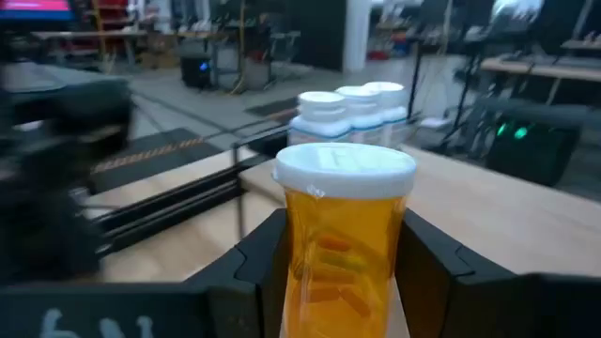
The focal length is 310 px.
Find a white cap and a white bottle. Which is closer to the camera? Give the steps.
White cap: at (391, 90), depth ~ 30.6 cm
White bottle: at (320, 125), depth ~ 27.0 cm
Comparison: 27.0 < 30.6
Closer to the camera: white bottle
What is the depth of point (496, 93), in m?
2.78
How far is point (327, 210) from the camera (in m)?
0.09
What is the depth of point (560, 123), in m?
2.25
